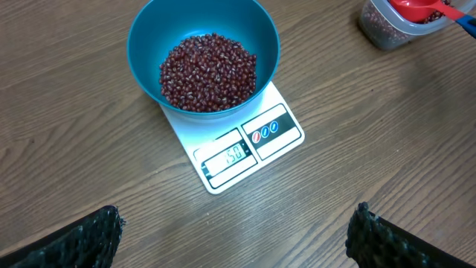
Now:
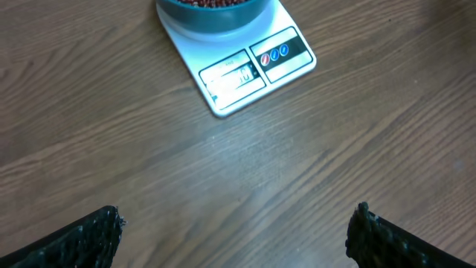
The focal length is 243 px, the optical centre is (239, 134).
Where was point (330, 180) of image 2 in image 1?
[319, 253]
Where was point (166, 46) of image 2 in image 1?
[162, 122]
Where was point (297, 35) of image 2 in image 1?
[286, 111]
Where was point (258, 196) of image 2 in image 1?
out of view
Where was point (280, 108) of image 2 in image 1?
[271, 182]
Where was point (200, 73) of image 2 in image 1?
[194, 153]
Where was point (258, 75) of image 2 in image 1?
[250, 153]
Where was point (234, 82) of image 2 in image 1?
[227, 160]
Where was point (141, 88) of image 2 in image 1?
[138, 165]
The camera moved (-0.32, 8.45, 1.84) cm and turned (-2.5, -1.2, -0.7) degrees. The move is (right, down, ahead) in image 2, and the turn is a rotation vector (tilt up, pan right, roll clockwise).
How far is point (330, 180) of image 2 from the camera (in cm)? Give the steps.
In image 1: (319, 253)
Lens distortion: small
Corrected for the turn = (319, 253) rotated by (2.5, 1.2, 0.7) degrees = (322, 242)
Parallax in y = 242 - 180 = 62 px
Pixels from centre = 242 - 134 = 108 px
Depth = (focal length × move down - pixels from centre × move ahead) / parallax = (243 × 8.45 - 108 × 1.84) / 62 = (2053.35 - 198.72) / 62 = 1854.63 / 62 = 29.9 cm
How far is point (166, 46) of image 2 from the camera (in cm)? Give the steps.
In image 1: (162, 122)
Lens distortion: small
Corrected for the turn = (162, 122) rotated by (2.5, 1.2, 0.7) degrees = (168, 111)
Parallax in y = 111 - 46 = 65 px
Pixels from centre = 111 - 134 = -23 px
Depth = (focal length × move down - pixels from centre × move ahead) / parallax = (243 × 8.45 - (-23) × 1.84) / 65 = (2053.35 - (-42.32)) / 65 = 2095.67 / 65 = 32.2 cm
